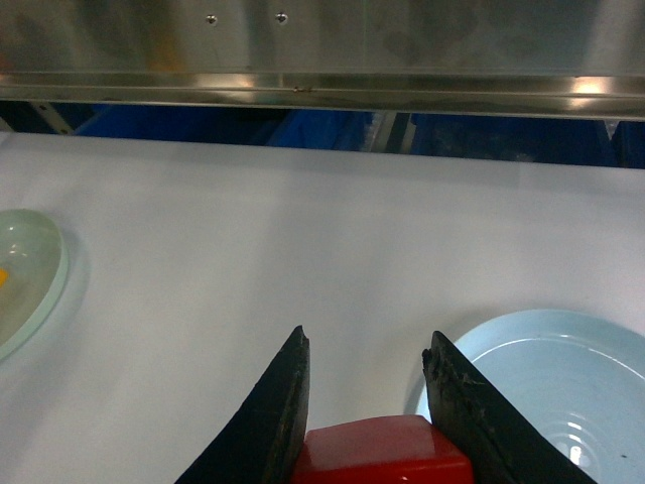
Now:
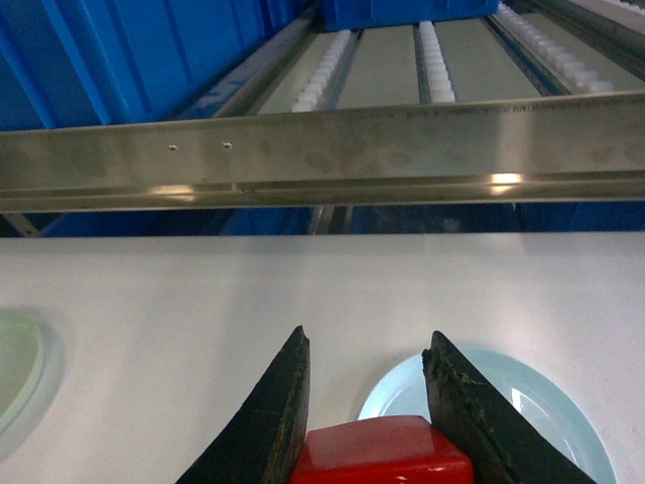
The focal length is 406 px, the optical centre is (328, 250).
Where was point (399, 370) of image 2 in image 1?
[479, 331]
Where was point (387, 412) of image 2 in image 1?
hidden
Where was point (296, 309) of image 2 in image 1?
[351, 242]
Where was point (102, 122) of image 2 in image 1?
out of view
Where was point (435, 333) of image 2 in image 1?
on the gripper
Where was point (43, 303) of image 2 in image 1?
[70, 207]
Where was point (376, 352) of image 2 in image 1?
[447, 304]
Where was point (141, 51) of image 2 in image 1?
out of view
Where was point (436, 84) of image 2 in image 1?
out of view
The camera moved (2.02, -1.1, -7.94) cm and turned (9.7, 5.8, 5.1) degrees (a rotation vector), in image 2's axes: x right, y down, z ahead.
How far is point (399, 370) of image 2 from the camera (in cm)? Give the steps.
Match in image 1: (479, 331)
Lens distortion: small
Corrected for the turn = (479, 331) rotated by (-9.7, -5.8, -5.1) degrees = (449, 389)
Shift in x = 449 - 399 = 50 px
Pixels from centre = 449 - 328 = 121 px
Depth = (focal length * move right - pixels from centre * move ahead) / shift = (406 * 2.02 - 121 * (-7.94)) / 50 = (820.12 - (-960.74)) / 50 = 1780.86 / 50 = 35.6 cm
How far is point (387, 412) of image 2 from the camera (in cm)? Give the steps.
Match in image 1: hidden, so can't triangulate
Estimated depth ~ 33.8 cm
